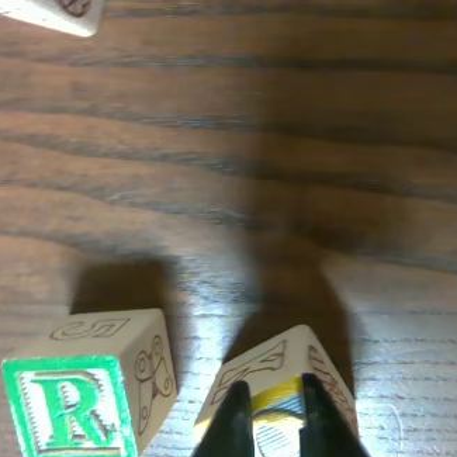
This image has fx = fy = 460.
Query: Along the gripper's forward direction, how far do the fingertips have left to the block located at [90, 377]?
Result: ~1.0 centimeters
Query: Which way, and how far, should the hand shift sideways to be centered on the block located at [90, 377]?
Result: 3.9 centimeters to the left
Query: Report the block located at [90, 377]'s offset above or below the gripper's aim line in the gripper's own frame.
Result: 0.2 centimeters up
